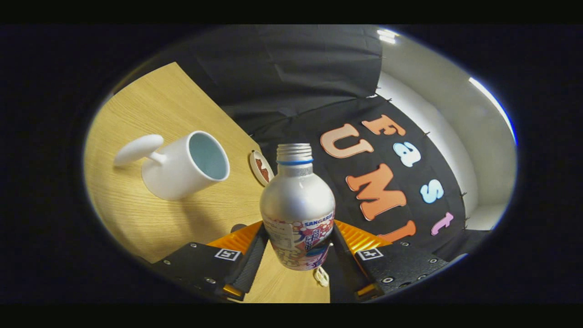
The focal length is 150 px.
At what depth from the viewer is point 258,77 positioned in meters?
0.621

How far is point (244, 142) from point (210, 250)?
0.577m

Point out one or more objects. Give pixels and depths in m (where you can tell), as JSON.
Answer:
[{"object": "glossy white cup", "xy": [184, 166], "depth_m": 0.118}, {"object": "round coaster", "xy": [261, 167]}, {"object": "smooth silver metal bottle", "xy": [297, 214], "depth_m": 0.101}]

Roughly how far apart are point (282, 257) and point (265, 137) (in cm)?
91.5

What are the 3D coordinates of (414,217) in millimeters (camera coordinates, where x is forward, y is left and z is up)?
(647, -724, -329)

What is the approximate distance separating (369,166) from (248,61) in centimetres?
92.9

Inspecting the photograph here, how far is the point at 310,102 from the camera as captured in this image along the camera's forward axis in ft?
2.969

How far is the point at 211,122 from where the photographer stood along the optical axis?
0.374 meters

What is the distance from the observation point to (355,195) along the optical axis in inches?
30.34

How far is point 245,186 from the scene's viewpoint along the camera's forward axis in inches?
17.15

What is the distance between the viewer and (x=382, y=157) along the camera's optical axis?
80.3cm

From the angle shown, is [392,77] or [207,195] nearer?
[207,195]

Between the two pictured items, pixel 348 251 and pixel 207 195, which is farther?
pixel 207 195

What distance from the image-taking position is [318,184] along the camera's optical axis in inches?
4.46

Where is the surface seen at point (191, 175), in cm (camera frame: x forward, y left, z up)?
(12.5, 10.7, -0.6)

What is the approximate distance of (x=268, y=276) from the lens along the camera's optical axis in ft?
0.924

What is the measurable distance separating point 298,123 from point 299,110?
107 millimetres

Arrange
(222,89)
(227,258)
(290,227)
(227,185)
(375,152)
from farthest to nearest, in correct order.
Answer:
(375,152), (222,89), (227,185), (290,227), (227,258)
